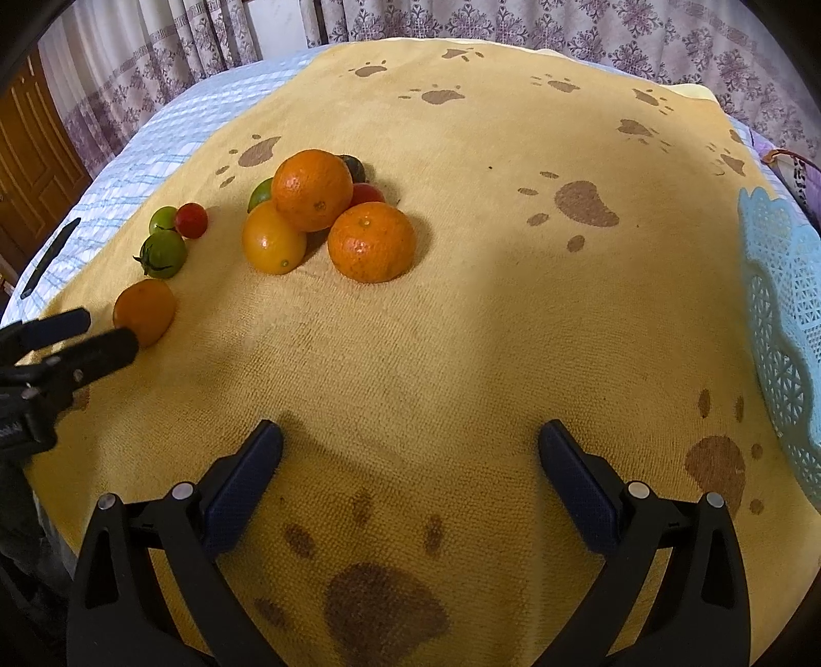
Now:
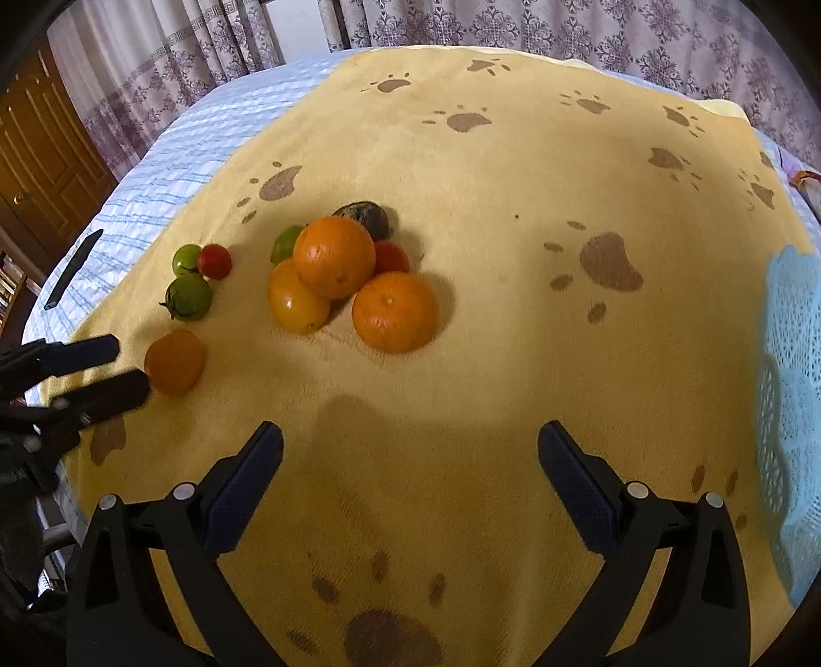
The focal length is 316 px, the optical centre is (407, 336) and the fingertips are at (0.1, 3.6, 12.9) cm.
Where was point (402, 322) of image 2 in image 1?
[379, 243]
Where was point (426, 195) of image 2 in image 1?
[401, 153]
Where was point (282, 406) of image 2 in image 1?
[252, 344]
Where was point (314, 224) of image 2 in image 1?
[294, 155]
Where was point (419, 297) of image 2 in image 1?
[396, 220]
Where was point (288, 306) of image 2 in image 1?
[263, 245]
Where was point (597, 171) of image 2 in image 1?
[567, 136]
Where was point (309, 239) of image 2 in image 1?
[288, 167]
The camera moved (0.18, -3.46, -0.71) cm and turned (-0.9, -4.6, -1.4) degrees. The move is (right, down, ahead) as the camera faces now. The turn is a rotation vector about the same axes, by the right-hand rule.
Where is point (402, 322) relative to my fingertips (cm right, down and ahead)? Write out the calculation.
In image 1: (379, 243)
Lens distortion: small
Without the rotation = (379, 243) rotated by (0.9, 4.6, 1.4) degrees = (407, 238)
Shift in y = 238 - 322 = -84 px
Pixels from centre = 238 - 336 = -98 px
Depth = (focal length * move down - pixels from centre * move ahead) / shift = (316 * (-3.46) - (-98) * (-0.71)) / (-84) = (-1093.36 - 69.58) / (-84) = -1162.94 / (-84) = 13.8 cm
Right of the camera = (x - centre x) * depth / focal length = (402 - 407) * 13.8 / 316 = -0.2 cm
Down from the camera = (y - centre y) * depth / focal length = (322 - 336) * 13.8 / 316 = -0.6 cm
Offset = (right, down, depth) - fingertips = (-0.2, -0.6, 13.8) - (0.1, 3.6, 12.9) = (-0.3, -4.2, 0.9) cm
Would the fingertips close on that exact spot? no
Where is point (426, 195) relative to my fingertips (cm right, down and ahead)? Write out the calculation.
In image 1: (401, 153)
Lens distortion: too large to triangulate
Depth by eye ~ 19.5 cm
Right of the camera ~ 1.3 cm
Down from the camera ~ -9.4 cm
Offset = (right, down, depth) - fingertips = (1.3, -9.4, 19.5) - (0.1, 3.6, 12.9) = (1.2, -13.0, 6.6) cm
Would the fingertips close on that exact spot? no
